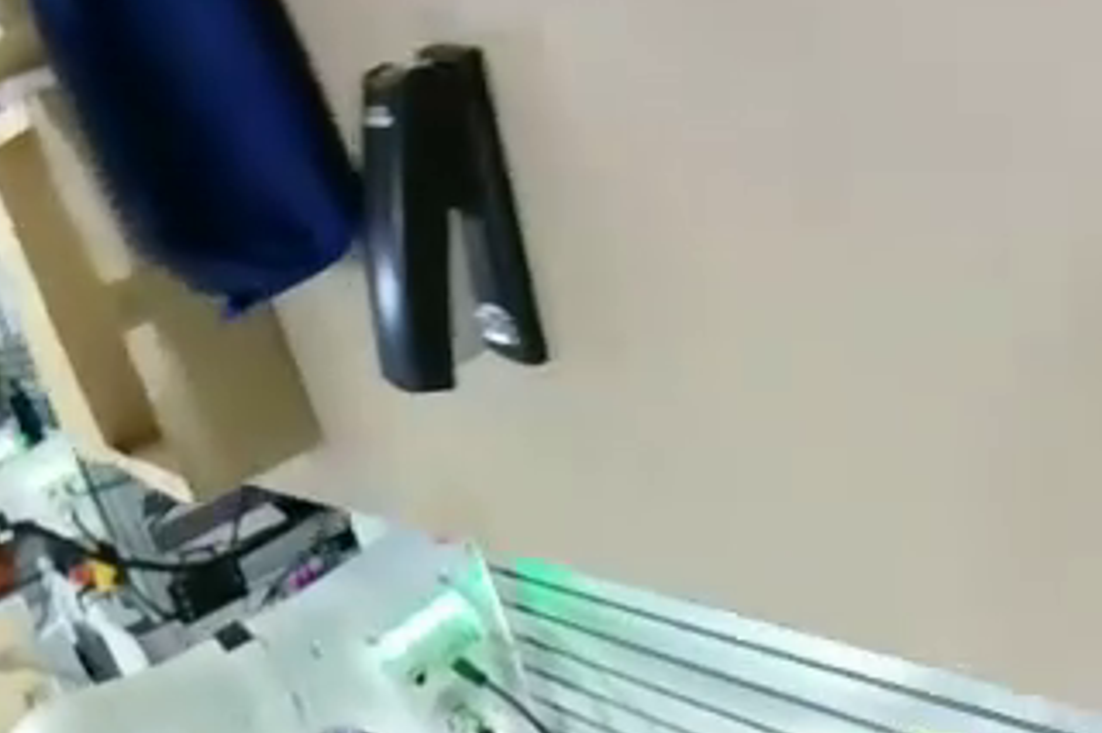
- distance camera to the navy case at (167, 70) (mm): 502
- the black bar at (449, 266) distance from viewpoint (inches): 16.8
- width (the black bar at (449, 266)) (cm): 5.4
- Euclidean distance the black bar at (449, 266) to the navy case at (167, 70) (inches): 6.8
